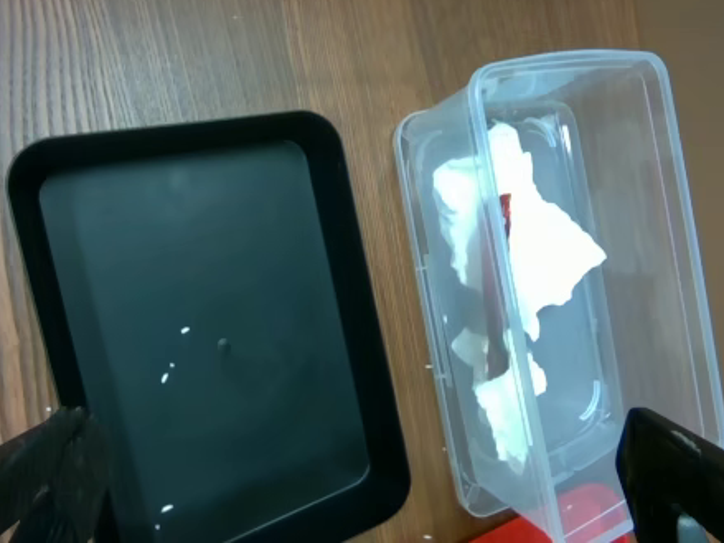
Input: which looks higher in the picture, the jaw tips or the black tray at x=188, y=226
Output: The black tray at x=188, y=226.
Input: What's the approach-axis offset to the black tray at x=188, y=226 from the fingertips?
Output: 240 millimetres.
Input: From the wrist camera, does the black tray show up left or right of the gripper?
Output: Left.
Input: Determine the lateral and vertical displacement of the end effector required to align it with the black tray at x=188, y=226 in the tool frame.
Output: 111 millimetres left and 66 millimetres down.
